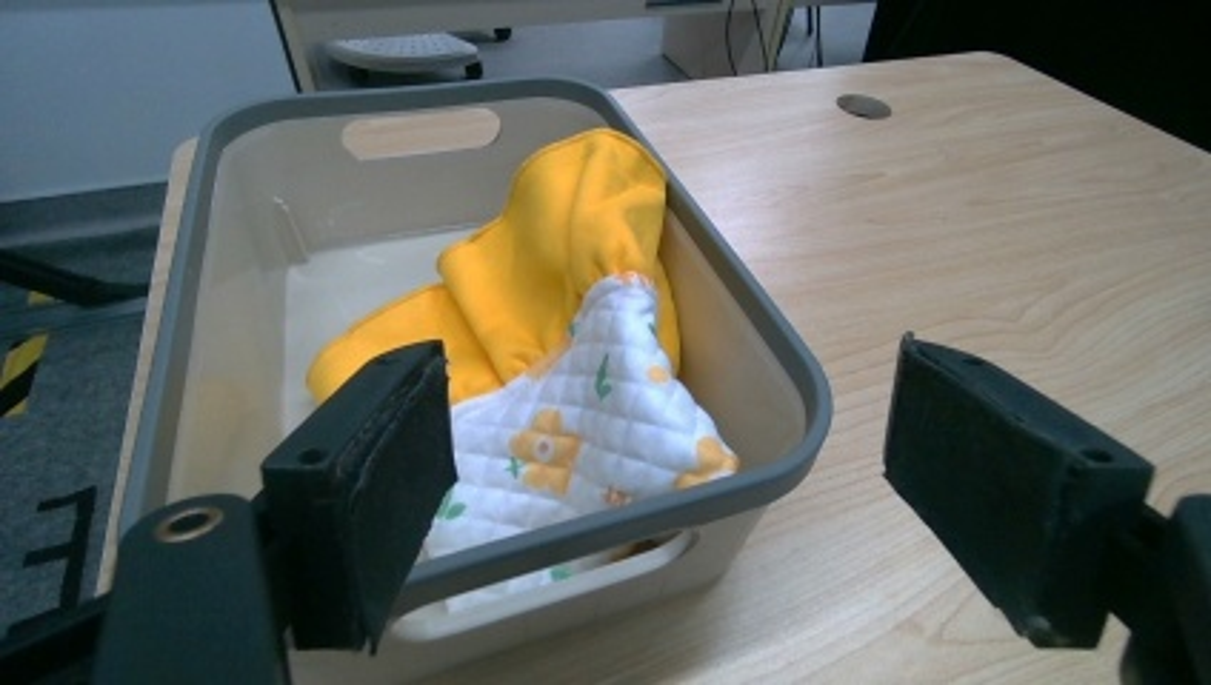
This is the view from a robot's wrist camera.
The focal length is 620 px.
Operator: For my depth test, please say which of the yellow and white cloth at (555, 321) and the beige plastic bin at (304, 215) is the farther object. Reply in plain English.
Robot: It would be the beige plastic bin.
